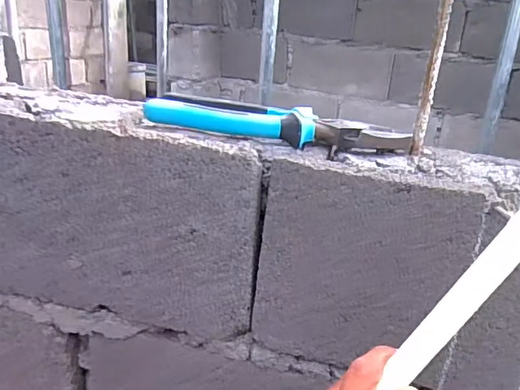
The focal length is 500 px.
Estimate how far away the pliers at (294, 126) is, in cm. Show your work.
Opposite edges: (147, 100), (408, 152)
True size across the view: about 23.7 cm
Size in the image = sqrt((408 - 147)^2 + (152 - 100)^2) = 266 px
Distance = focal length * true size / size in the image = 500 * 23.7 / 266 = 44.5 cm
